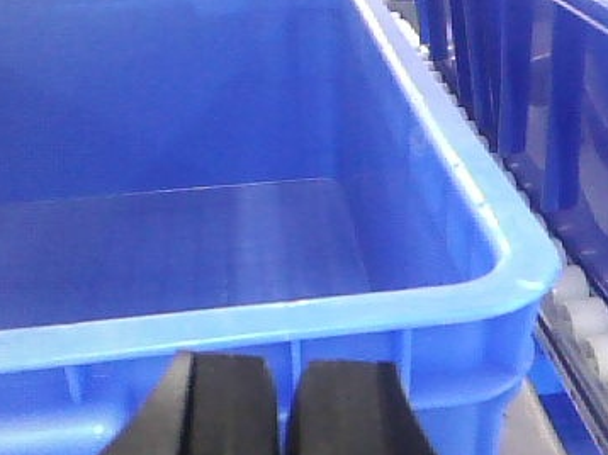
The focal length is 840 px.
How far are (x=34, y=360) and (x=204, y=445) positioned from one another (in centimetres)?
9.8

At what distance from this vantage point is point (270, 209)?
58.8cm

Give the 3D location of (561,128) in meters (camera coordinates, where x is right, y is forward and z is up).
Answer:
(0.159, 0.529, 0.062)

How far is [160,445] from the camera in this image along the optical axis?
0.304ft

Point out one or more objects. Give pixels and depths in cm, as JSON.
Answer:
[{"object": "empty blue crate", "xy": [80, 250], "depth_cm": 55.7}]

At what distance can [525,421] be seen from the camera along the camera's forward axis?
372 mm

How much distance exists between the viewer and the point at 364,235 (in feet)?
1.66

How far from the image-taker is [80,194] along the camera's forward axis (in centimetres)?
61.8

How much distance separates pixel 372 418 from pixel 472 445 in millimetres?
130

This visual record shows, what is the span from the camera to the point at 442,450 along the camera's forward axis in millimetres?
231

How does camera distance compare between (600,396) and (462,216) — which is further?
(600,396)

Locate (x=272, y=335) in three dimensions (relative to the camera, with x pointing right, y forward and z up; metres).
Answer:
(-0.007, 0.187, -0.024)

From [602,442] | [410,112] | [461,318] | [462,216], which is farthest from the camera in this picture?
[602,442]

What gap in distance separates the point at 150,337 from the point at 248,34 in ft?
1.36

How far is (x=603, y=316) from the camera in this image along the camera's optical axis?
1.605 ft

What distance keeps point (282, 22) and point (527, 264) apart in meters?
0.40

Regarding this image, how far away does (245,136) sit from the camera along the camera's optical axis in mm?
607

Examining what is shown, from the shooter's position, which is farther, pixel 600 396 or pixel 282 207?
pixel 282 207
